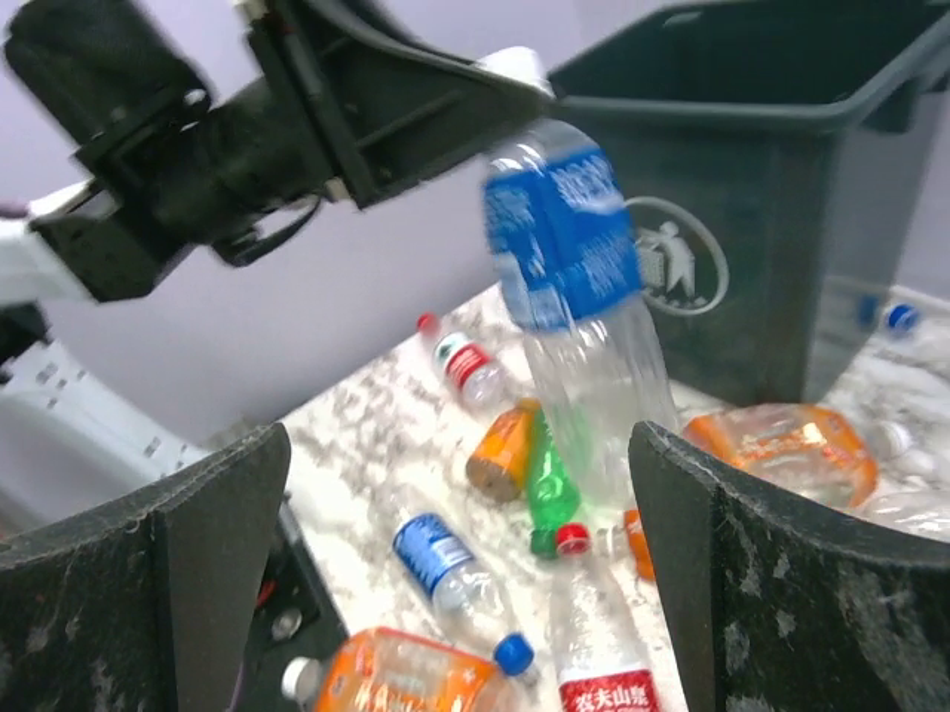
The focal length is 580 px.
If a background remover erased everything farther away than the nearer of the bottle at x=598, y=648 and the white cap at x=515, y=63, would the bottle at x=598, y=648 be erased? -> Yes
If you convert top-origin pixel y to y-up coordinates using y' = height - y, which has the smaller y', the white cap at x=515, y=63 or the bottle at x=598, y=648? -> The bottle
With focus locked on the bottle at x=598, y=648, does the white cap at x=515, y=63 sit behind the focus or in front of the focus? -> In front of the focus
